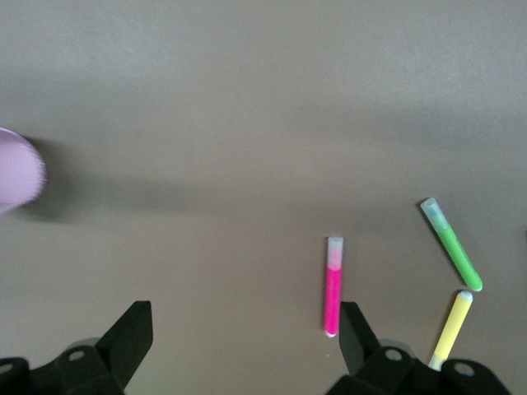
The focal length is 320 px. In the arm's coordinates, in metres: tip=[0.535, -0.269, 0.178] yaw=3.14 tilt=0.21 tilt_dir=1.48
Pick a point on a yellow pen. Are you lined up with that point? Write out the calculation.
Yellow pen: pixel (454, 329)
Going straight down, the gripper lands at: (259, 209)
Gap right in the picture ≈ 0.232 m
Gap up in the picture ≈ -0.159 m
Picture right, in the arm's axes = (cos(yaw), sin(yaw)) = (cos(3.14), sin(3.14)) = (-1.000, 0.002)
Picture up, in the arm's axes = (-sin(yaw), cos(yaw)) = (-0.002, -1.000)
Move = gap right × picture right + gap up × picture up = 0.232 × (-1.000, 0.002) + (-0.159) × (-0.002, -1.000) = (-0.232, 0.159) m
Goal = tip + move = (0.535, -0.269) + (-0.232, 0.159) = (0.303, -0.110) m
Distance to move = √((-0.232)² + 0.159²) = 0.281 m
Lined up (within 0.02 m)? 0.281 ≥ 0.02, so no
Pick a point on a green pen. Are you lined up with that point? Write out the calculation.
Green pen: pixel (450, 244)
Going straight down, the gripper lands at: (259, 209)
Gap right in the picture ≈ 0.207 m
Gap up in the picture ≈ -0.043 m
Picture right, in the arm's axes = (cos(yaw), sin(yaw)) = (cos(3.14), sin(3.14)) = (-1.000, 0.002)
Picture up, in the arm's axes = (-sin(yaw), cos(yaw)) = (-0.002, -1.000)
Move = gap right × picture right + gap up × picture up = 0.207 × (-1.000, 0.002) + (-0.043) × (-0.002, -1.000) = (-0.207, 0.043) m
Goal = tip + move = (0.535, -0.269) + (-0.207, 0.043) = (0.328, -0.226) m
Distance to move = √((-0.207)² + 0.043²) = 0.211 m
Lined up (within 0.02 m)? 0.211 ≥ 0.02, so no
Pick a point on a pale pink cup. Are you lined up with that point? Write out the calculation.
Pale pink cup: pixel (17, 169)
Going straight down, the gripper lands at: (259, 209)
Gap right in the picture ≈ -0.225 m
Gap up in the picture ≈ 0.053 m
Picture right, in the arm's axes = (cos(yaw), sin(yaw)) = (cos(3.14), sin(3.14)) = (-1.000, 0.002)
Picture up, in the arm's axes = (-sin(yaw), cos(yaw)) = (-0.002, -1.000)
Move = gap right × picture right + gap up × picture up = -0.225 × (-1.000, 0.002) + 0.053 × (-0.002, -1.000) = (0.225, -0.053) m
Goal = tip + move = (0.535, -0.269) + (0.225, -0.053) = (0.760, -0.322) m
Distance to move = √(0.225² + (-0.053)²) = 0.231 m
Lined up (within 0.02 m)? 0.231 ≥ 0.02, so no
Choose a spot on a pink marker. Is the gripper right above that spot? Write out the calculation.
Pink marker: pixel (333, 289)
Going straight down, the gripper lands at: (259, 209)
Gap right in the picture ≈ 0.082 m
Gap up in the picture ≈ -0.098 m
Picture right, in the arm's axes = (cos(yaw), sin(yaw)) = (cos(3.14), sin(3.14)) = (-1.000, 0.002)
Picture up, in the arm's axes = (-sin(yaw), cos(yaw)) = (-0.002, -1.000)
Move = gap right × picture right + gap up × picture up = 0.082 × (-1.000, 0.002) + (-0.098) × (-0.002, -1.000) = (-0.082, 0.098) m
Goal = tip + move = (0.535, -0.269) + (-0.082, 0.098) = (0.453, -0.171) m
Distance to move = √((-0.082)² + 0.098²) = 0.128 m
Lined up (within 0.02 m)? 0.128 ≥ 0.02, so no
